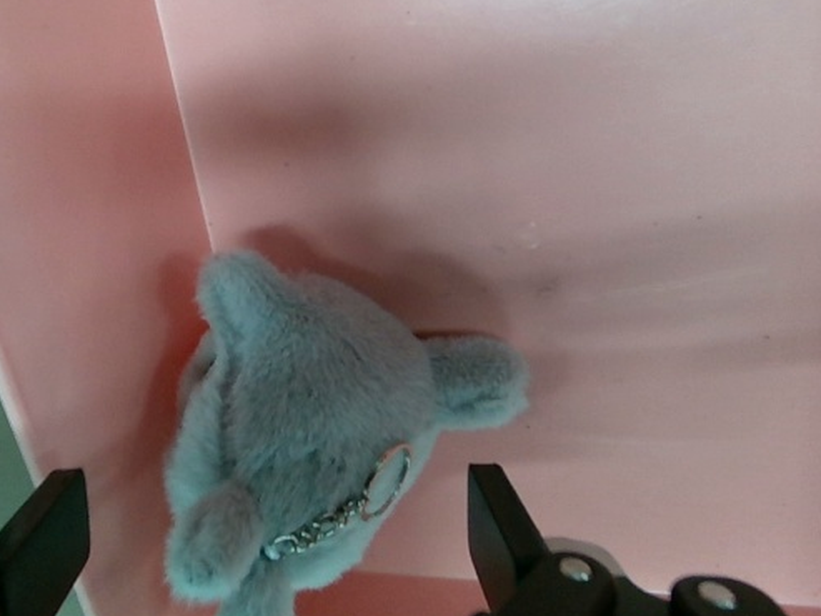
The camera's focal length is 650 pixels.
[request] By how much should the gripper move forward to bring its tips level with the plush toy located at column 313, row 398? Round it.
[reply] Approximately 0.01 meters.
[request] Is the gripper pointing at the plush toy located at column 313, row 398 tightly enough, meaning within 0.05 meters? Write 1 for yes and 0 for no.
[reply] 1
